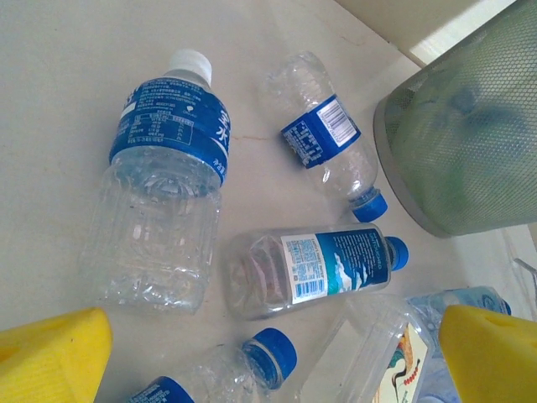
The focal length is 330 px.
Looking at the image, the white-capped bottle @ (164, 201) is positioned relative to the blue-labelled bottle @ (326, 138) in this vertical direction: down.
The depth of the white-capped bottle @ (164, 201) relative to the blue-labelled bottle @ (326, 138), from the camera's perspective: closer.
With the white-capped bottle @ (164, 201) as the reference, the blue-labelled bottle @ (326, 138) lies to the right in the picture.
